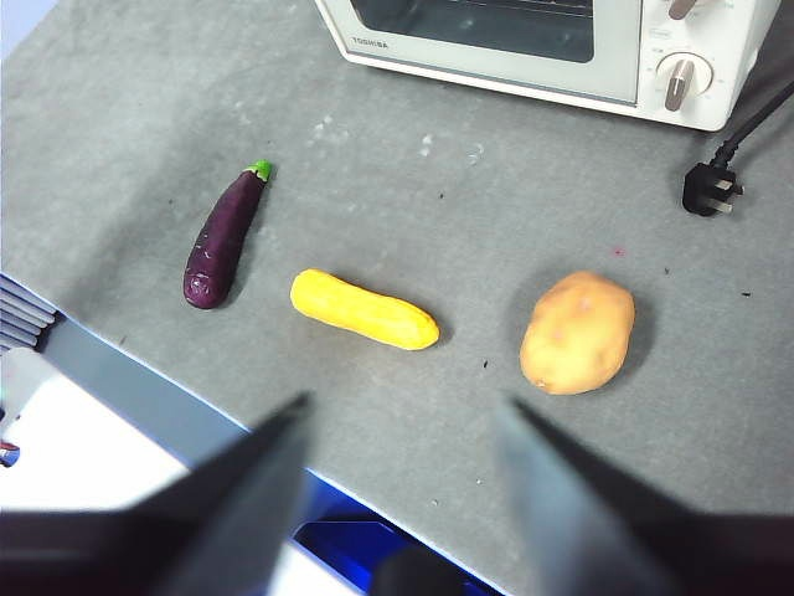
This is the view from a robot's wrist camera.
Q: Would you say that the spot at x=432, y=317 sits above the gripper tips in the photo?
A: Yep
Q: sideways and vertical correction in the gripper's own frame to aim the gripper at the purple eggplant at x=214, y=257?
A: 17.0 centimetres to the left, 7.5 centimetres down
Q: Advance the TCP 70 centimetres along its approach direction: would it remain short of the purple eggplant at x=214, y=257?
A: Nope
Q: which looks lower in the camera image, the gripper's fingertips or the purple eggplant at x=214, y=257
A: The gripper's fingertips
